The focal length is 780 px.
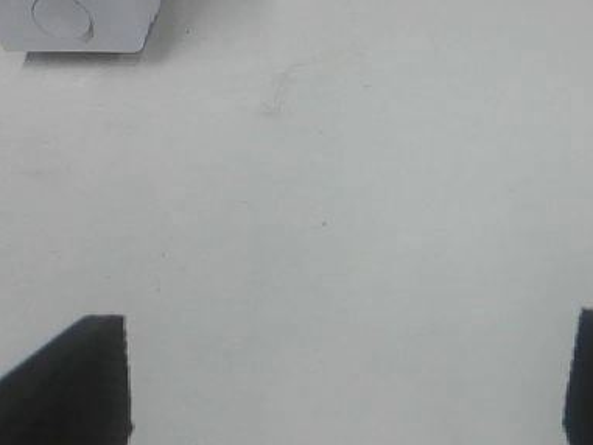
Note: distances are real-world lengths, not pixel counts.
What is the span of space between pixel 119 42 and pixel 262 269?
0.195 m

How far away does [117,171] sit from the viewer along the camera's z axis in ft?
1.571

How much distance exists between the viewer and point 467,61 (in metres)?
0.528

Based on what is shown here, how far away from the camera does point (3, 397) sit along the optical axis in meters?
0.094

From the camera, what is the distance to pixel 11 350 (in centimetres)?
40.9

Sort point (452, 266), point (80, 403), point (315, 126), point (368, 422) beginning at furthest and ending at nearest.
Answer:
point (315, 126), point (452, 266), point (368, 422), point (80, 403)

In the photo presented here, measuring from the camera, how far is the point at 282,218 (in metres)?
0.451

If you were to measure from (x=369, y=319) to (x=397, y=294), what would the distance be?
0.070 ft

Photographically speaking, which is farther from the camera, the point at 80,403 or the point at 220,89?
the point at 220,89

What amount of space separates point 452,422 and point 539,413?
42mm

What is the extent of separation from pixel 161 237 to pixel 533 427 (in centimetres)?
22.2

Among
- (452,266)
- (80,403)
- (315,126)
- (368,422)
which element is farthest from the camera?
(315,126)

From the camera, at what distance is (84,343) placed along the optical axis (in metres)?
0.106

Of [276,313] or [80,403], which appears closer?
[80,403]

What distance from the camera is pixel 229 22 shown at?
563 millimetres

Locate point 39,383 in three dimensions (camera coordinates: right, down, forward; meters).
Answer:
(-0.030, 0.019, 0.096)

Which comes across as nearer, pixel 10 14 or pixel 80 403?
pixel 80 403

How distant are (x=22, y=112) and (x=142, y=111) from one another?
77mm

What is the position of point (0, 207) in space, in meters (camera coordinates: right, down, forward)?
(-0.171, -0.009, 0.466)

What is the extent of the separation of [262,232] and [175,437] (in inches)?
4.83

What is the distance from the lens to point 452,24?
554 mm

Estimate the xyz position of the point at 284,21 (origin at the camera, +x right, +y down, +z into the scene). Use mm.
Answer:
(-9, -148, 562)

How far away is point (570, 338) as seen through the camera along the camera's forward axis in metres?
0.395
